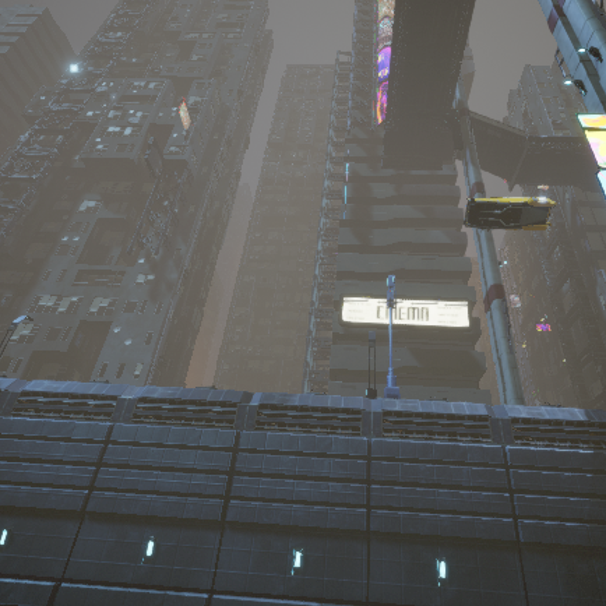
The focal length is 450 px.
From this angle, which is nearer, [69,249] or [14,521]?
[14,521]

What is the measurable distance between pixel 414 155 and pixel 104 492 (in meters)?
36.7

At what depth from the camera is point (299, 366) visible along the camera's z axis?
65.0 meters

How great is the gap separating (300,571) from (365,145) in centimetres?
4028

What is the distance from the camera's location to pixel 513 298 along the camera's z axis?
57.5 m

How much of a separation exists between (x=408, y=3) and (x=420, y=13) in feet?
3.96

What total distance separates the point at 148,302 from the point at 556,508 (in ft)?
116

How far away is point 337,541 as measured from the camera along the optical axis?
766 inches

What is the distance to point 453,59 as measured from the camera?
1314 inches

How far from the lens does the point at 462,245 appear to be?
39994 mm

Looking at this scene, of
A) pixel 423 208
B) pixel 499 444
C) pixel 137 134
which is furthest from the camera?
pixel 137 134

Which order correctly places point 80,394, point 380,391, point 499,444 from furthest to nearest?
point 380,391 > point 80,394 > point 499,444

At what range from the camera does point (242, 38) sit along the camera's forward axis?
214 feet

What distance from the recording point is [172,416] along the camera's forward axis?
75.4ft

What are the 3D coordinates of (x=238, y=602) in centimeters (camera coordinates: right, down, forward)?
(-235, 1112, 1867)

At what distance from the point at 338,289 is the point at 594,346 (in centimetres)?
2139

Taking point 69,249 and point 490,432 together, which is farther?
point 69,249

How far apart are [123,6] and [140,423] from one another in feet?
238

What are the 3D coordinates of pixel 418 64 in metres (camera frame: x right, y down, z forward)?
(9.52, -19.67, 34.13)

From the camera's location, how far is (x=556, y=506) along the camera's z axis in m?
19.1

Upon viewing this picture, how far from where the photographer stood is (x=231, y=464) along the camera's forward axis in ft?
69.3

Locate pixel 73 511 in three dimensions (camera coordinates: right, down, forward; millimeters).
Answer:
(-9560, 8585, 20836)

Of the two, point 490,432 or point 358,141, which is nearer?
point 490,432
